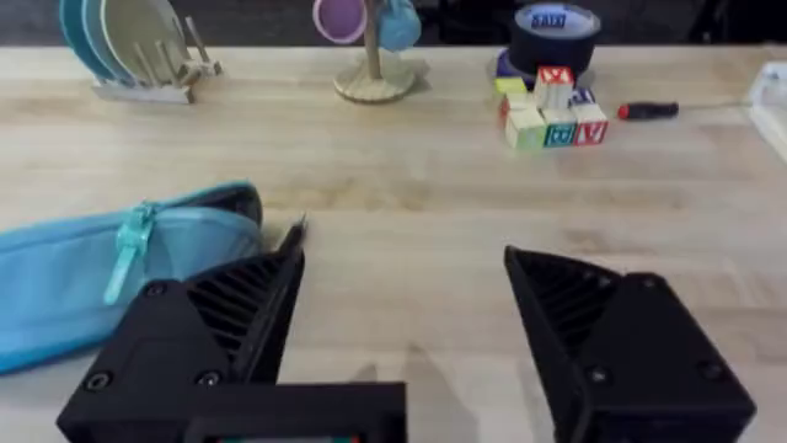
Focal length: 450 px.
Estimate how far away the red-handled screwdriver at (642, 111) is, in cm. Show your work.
Actual span ≈ 6.3 cm
Edge pixels: (617, 111), (678, 111)
Apparent span = 678 - 617 = 61 px
Depth = focal length · actual span / apparent span = 450 · 6.3 / 61 = 46.5 cm
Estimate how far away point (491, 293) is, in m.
0.34
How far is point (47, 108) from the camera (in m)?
0.54
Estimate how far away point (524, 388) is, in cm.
29.3
